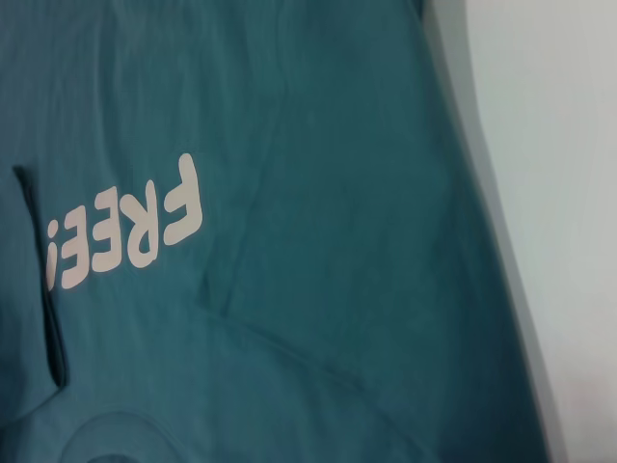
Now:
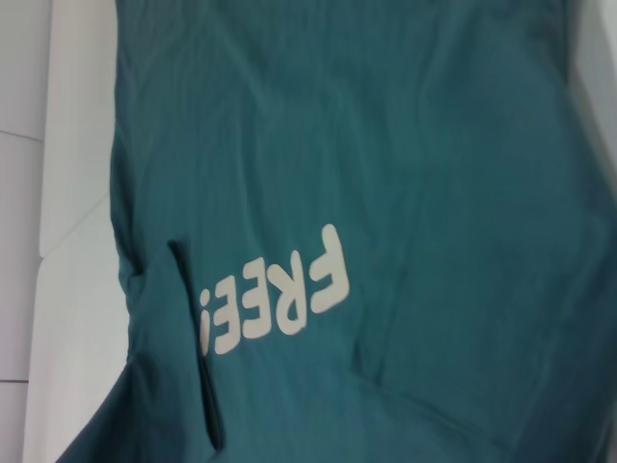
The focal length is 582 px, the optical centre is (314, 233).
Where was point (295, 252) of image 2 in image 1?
[150, 182]
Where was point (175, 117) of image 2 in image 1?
[29, 30]
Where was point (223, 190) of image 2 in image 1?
[77, 113]
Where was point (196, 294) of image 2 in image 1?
[43, 225]
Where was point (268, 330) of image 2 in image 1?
[118, 263]
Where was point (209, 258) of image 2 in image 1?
[59, 186]
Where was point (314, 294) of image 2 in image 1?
[167, 226]
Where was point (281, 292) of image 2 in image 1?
[133, 224]
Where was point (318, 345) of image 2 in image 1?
[168, 278]
